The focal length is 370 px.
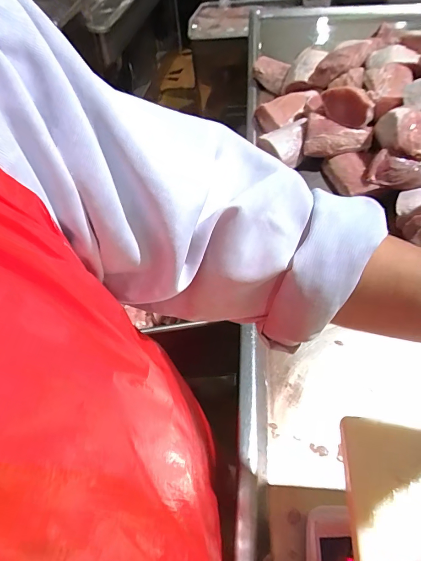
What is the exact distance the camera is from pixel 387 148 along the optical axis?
78.6 cm

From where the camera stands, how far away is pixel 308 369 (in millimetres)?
600

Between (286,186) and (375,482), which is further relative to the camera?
(375,482)

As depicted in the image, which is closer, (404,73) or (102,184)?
(102,184)

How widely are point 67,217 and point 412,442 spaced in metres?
0.359

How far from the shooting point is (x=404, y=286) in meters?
0.251

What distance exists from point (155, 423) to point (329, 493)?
0.360m

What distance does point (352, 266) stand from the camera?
0.246 m

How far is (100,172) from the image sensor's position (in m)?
0.203

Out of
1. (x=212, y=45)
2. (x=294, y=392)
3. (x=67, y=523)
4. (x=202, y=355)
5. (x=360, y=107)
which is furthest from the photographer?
(x=212, y=45)

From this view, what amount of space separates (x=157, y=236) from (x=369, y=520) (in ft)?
0.985

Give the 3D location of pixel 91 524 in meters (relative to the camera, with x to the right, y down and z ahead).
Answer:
(-0.060, 0.122, 0.184)

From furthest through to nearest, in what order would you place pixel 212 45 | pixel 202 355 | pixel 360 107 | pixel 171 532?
pixel 212 45, pixel 202 355, pixel 360 107, pixel 171 532

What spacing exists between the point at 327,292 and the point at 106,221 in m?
0.152

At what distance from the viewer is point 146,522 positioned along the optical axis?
0.221 meters

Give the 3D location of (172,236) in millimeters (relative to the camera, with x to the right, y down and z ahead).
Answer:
(-24, -28, 234)

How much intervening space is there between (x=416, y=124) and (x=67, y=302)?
82.9 centimetres

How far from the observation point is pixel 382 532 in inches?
12.20

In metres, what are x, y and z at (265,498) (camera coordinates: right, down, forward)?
(0.074, 0.292, 0.491)

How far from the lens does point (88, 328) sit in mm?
196

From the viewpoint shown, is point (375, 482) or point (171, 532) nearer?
point (171, 532)

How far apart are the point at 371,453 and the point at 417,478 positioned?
41 millimetres

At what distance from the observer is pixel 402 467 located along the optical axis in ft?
1.106
